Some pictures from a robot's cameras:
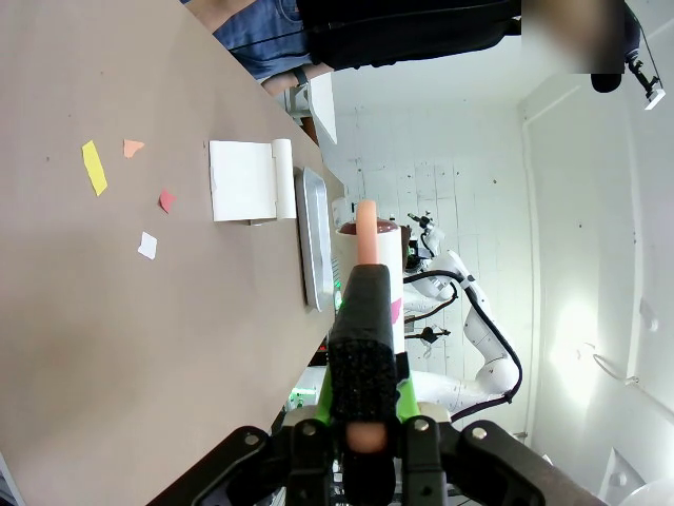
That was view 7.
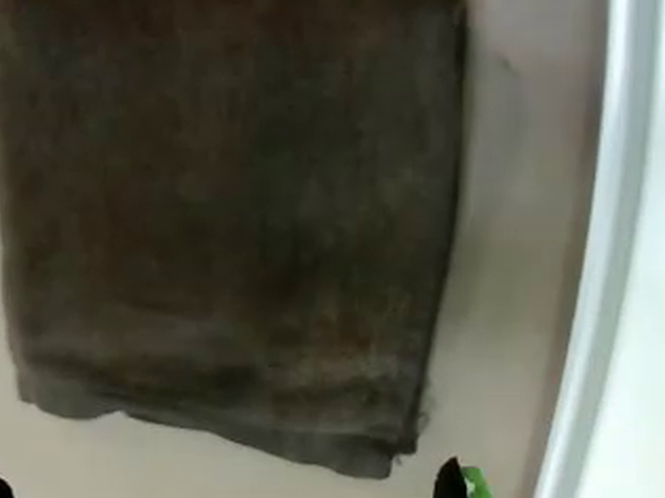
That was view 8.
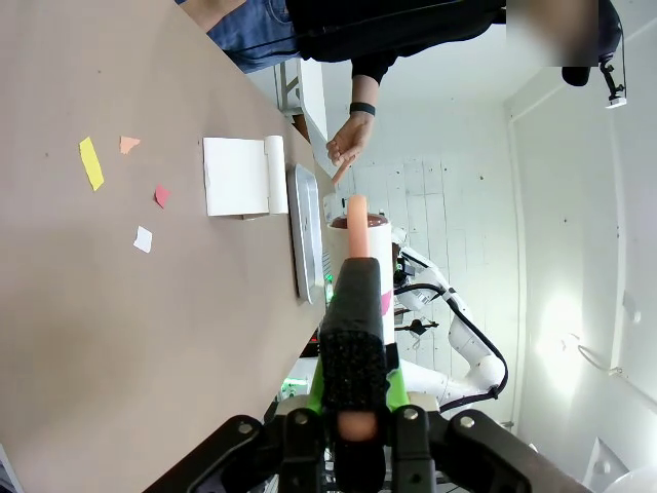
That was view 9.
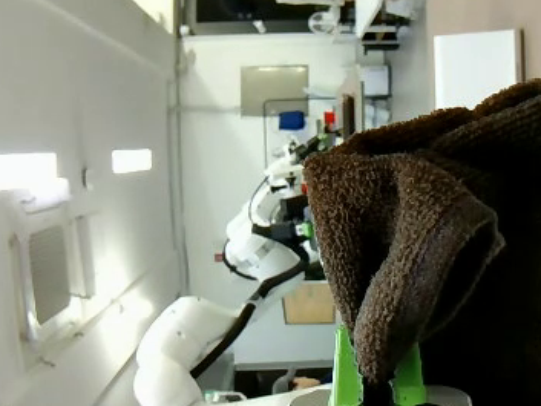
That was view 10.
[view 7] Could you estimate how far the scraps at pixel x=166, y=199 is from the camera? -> 1.1 feet.
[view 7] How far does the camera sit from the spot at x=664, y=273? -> 5.2 feet.
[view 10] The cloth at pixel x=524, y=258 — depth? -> 0.4 feet.
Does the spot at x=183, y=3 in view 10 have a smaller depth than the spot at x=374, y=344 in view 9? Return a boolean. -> False
